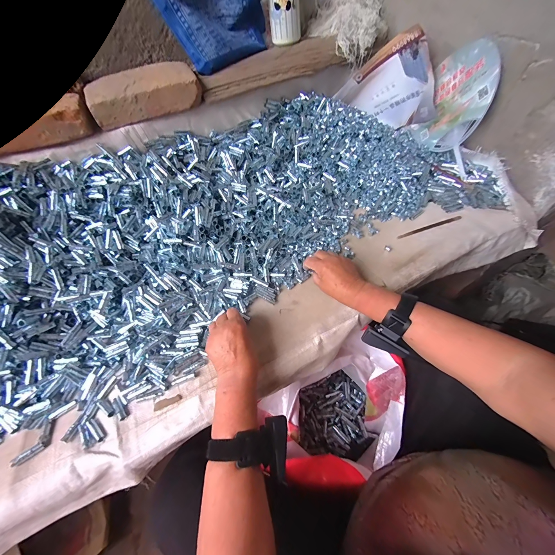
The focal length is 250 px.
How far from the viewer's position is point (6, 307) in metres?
0.437

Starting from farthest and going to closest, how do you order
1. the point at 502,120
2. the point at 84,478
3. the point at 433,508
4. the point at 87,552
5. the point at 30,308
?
the point at 87,552 > the point at 502,120 > the point at 30,308 > the point at 84,478 > the point at 433,508

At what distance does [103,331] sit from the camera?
476mm

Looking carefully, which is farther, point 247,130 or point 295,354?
point 247,130

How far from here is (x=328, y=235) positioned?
56.1 cm

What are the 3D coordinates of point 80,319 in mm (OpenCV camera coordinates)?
(-374, 80, 480)

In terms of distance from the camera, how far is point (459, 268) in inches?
22.24

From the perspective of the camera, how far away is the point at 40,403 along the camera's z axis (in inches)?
16.07

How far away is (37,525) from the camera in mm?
370

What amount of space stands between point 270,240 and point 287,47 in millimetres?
522

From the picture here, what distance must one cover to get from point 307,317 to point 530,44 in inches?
25.71

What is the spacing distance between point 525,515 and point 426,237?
1.490 feet

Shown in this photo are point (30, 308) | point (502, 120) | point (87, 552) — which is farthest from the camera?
point (87, 552)

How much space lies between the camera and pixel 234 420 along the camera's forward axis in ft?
1.027

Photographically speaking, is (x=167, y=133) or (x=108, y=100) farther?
(x=167, y=133)

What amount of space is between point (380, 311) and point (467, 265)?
0.324 meters

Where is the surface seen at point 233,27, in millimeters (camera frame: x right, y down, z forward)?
(-107, -611, 608)

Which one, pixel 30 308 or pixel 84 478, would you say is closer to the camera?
pixel 84 478

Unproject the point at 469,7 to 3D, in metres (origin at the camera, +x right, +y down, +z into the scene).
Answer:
(0.373, -0.522, 0.479)

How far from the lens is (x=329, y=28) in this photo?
2.139ft

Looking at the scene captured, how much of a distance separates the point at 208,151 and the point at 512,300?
0.867m

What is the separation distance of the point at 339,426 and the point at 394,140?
2.258 feet

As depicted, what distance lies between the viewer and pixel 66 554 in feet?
2.148
